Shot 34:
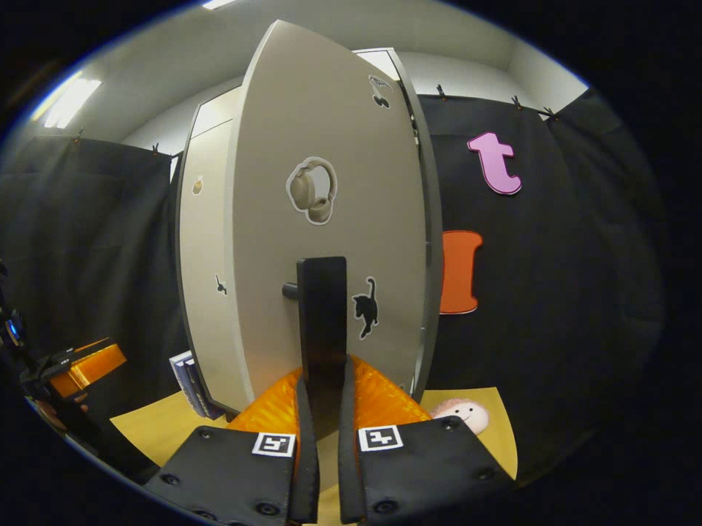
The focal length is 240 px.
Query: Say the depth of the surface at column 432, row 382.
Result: approx. 645 millimeters
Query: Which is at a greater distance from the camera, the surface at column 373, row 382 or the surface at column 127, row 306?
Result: the surface at column 127, row 306
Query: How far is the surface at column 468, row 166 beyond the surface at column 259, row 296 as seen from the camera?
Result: approx. 465 millimeters
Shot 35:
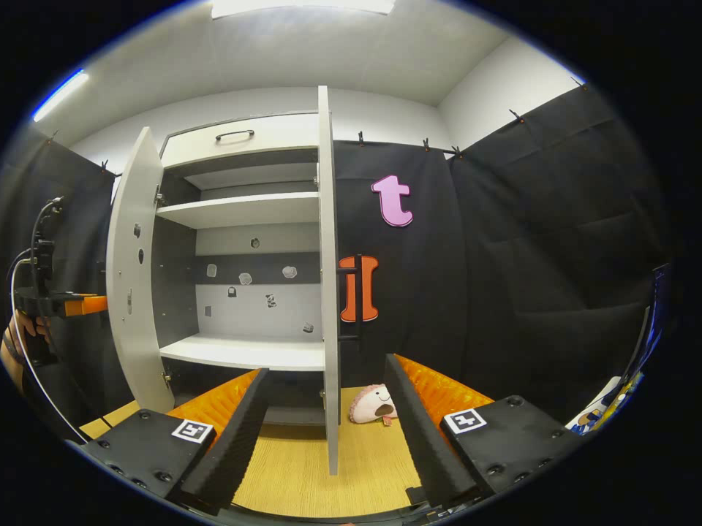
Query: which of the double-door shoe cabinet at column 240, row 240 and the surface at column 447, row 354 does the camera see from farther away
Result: the surface at column 447, row 354
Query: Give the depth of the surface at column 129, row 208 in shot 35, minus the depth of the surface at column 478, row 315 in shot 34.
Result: -324 millimeters
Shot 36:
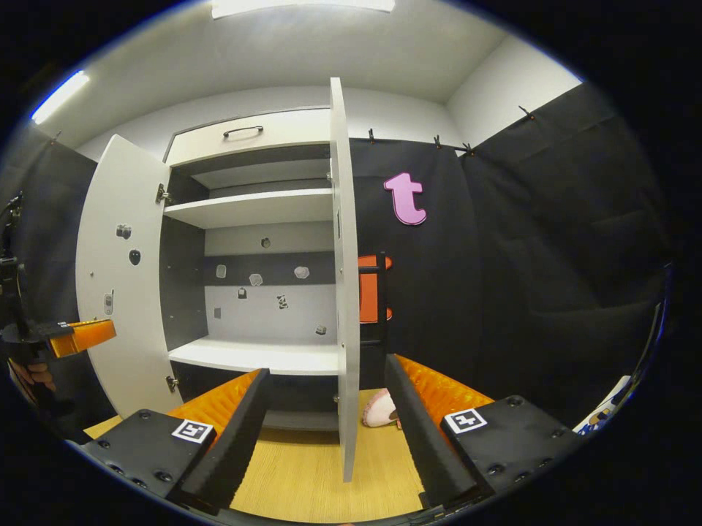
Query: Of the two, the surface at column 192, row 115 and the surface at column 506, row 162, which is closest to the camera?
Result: the surface at column 506, row 162
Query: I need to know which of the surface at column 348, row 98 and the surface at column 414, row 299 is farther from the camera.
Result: the surface at column 348, row 98
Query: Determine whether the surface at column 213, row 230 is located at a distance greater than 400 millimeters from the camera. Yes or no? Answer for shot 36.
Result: yes
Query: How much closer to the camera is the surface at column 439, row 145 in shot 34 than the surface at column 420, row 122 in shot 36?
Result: 505 millimeters
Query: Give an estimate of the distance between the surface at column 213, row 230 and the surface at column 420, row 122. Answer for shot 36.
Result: approx. 1254 millimeters
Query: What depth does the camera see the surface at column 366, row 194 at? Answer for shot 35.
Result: approx. 845 millimeters
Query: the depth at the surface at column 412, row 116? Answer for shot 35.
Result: approx. 1245 millimeters
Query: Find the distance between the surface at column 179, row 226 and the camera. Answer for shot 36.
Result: approx. 476 millimeters
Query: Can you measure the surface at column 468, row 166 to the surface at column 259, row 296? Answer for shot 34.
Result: approx. 695 millimeters
